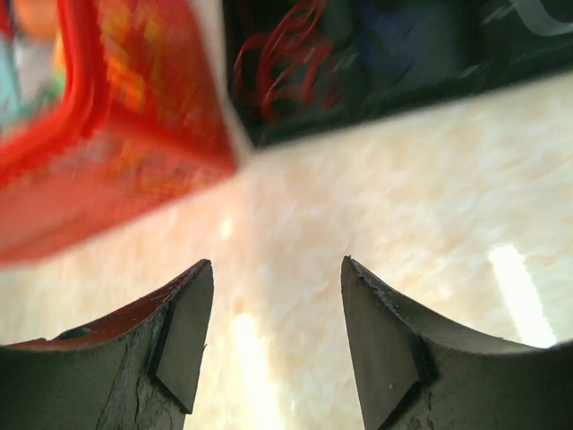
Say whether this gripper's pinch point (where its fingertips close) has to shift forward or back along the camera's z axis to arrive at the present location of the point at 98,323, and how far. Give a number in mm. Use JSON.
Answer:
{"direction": "back", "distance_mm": 68}

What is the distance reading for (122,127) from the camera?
0.234 metres

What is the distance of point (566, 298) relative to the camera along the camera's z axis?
28.8 centimetres

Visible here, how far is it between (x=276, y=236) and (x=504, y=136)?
24.3cm

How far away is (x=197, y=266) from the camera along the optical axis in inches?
5.10

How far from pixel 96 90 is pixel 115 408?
0.187m

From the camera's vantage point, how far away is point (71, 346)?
60 mm

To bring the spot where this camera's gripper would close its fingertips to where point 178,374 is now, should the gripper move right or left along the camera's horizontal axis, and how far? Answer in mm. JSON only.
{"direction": "left", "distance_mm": 26}

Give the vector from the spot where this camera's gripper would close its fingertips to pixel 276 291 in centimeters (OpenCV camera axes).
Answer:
(-0.7, 6.1, 23.7)

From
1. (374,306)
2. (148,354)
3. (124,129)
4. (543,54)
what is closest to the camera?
(148,354)

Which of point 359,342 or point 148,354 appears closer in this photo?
point 148,354

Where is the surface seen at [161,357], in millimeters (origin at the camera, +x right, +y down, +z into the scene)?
(-30, 33, 83)

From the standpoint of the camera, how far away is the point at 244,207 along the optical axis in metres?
0.413

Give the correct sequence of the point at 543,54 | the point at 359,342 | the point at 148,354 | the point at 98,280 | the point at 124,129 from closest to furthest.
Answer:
the point at 148,354
the point at 359,342
the point at 124,129
the point at 543,54
the point at 98,280

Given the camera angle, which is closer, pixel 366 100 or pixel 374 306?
pixel 374 306

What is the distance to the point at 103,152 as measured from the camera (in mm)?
256

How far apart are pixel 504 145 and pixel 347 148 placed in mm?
145

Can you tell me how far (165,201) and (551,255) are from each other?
15.89 inches

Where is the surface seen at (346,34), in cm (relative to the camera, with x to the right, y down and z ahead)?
(5.2, -15.9, 30.2)

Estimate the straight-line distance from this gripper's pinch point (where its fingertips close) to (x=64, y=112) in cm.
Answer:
14.4

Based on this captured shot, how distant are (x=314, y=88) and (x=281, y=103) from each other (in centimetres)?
4.0

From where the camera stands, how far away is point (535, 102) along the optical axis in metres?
0.310

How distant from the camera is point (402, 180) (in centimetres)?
34.7

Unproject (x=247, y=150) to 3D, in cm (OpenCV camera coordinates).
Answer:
(-4.6, -8.0, 41.8)

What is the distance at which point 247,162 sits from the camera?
0.417 metres

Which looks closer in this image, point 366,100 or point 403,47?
point 366,100

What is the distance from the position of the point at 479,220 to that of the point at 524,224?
0.035 metres
